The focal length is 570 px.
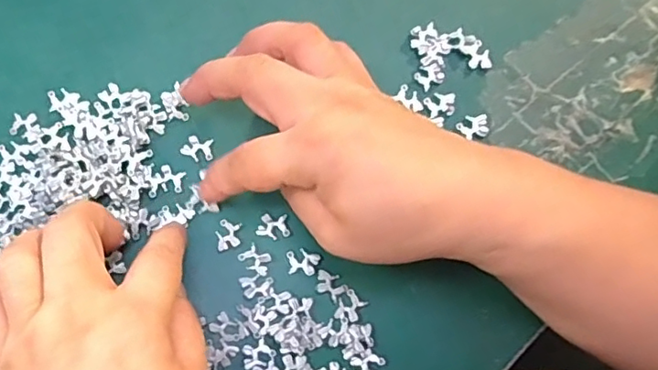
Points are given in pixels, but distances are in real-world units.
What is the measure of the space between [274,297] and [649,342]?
0.162m

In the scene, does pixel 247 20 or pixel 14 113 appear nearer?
pixel 14 113

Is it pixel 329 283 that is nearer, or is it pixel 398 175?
pixel 398 175

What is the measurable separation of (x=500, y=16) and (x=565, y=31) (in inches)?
1.42

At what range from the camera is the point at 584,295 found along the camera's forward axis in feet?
0.821

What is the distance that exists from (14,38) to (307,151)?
185mm

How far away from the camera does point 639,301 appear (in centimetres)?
25.2

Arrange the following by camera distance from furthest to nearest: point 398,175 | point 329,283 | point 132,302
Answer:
point 329,283 > point 398,175 > point 132,302

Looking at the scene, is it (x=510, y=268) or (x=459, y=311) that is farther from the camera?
(x=459, y=311)

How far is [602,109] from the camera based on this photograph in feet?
1.075

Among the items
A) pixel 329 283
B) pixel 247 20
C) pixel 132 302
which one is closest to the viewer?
pixel 132 302

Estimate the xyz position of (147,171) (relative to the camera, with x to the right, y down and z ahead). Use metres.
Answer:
(-0.092, -0.007, 0.273)

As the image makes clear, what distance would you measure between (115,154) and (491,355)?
207 millimetres

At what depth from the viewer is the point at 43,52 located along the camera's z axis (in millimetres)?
287

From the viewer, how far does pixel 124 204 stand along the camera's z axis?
265 mm

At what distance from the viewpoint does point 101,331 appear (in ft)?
0.624

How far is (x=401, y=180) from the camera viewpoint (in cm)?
22.4

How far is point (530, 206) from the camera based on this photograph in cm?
23.9

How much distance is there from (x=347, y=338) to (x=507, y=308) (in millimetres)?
81

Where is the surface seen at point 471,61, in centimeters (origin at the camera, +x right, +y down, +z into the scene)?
(7.1, -6.3, 32.3)

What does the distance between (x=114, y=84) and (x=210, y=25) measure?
61 millimetres

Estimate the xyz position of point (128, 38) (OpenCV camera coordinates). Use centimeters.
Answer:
(-10.9, -7.8, 29.6)

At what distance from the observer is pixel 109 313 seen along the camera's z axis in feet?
0.638
